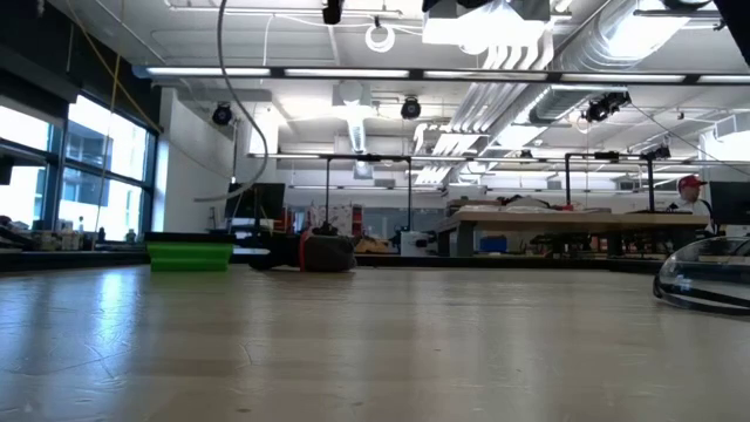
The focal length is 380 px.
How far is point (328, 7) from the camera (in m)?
0.481
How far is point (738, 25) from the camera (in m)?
0.400
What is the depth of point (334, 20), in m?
0.503
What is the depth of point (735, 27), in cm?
40.4
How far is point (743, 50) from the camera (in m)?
0.405
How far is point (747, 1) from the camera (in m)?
0.384
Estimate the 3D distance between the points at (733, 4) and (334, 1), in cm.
43.4
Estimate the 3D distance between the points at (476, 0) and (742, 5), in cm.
26.5
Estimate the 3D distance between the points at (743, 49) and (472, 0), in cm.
28.9
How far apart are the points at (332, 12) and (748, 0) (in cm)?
44.3
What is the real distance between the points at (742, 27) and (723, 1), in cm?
3.5
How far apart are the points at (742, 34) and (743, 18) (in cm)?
1.6
